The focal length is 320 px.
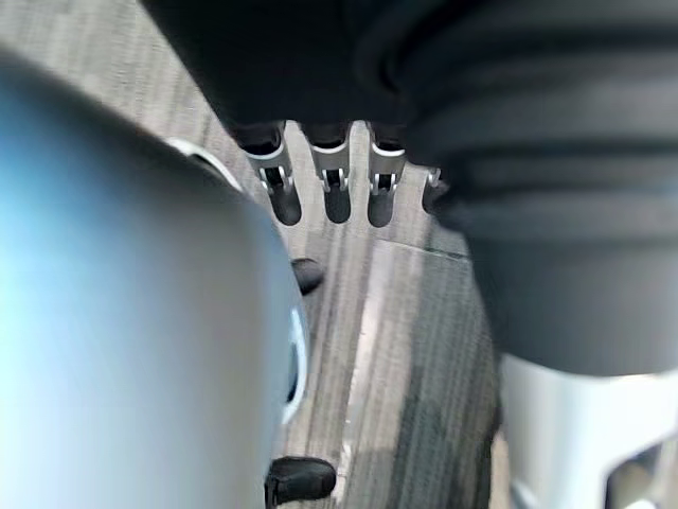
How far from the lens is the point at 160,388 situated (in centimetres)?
10.7

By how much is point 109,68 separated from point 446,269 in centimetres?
70.4

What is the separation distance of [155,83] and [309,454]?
72.1 centimetres

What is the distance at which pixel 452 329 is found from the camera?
1.934 feet

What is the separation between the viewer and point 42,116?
9.6cm

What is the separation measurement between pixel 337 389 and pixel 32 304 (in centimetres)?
54.9

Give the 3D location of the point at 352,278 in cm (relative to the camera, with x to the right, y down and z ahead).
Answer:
(0.8, 2.5, 58.1)

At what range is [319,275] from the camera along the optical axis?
22.68 inches

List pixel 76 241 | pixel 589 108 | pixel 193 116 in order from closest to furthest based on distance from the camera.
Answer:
pixel 589 108 → pixel 76 241 → pixel 193 116

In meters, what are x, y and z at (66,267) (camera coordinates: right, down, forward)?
(-0.081, 0.001, 0.092)

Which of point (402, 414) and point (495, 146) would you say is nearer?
point (495, 146)

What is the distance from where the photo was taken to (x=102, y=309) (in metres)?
0.097

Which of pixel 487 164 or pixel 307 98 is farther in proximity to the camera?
pixel 307 98

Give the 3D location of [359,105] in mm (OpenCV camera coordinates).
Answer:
(2, -34, 69)

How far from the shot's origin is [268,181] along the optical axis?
5.32 inches

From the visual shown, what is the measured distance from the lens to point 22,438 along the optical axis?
0.258 ft

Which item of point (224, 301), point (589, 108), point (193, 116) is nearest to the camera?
point (589, 108)

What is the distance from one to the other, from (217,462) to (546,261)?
0.134 m

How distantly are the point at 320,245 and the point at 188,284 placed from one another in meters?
0.462

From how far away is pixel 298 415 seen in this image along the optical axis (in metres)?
0.591

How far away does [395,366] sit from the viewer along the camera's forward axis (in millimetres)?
586

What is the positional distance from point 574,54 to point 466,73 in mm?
12

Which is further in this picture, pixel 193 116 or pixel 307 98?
pixel 193 116
